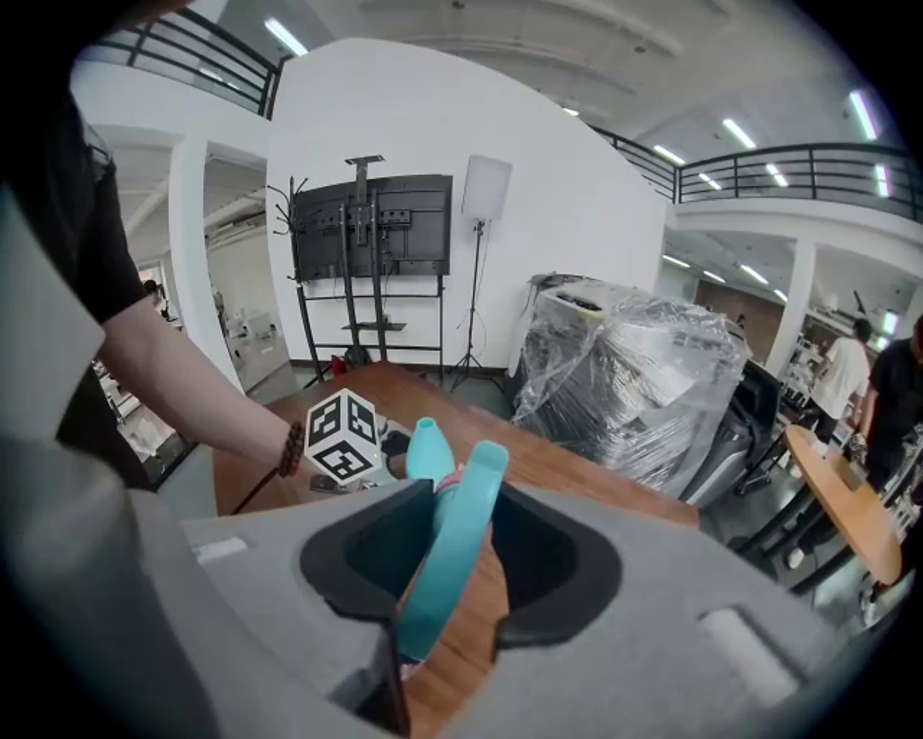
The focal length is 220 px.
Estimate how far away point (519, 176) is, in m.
1.226
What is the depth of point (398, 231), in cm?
125.6
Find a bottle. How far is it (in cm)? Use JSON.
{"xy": [430, 446], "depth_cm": 27.7}
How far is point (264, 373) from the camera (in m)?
2.053
